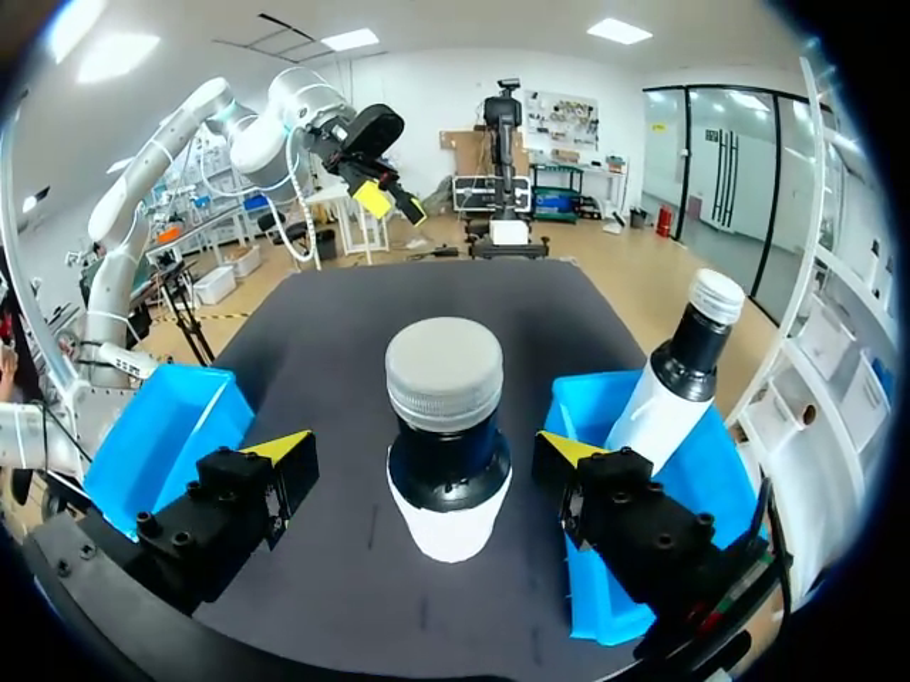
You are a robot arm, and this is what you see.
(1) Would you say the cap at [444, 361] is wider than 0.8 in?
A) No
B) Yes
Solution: B)
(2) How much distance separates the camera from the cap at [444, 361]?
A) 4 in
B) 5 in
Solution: A)
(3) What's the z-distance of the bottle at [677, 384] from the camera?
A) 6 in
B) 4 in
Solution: A)
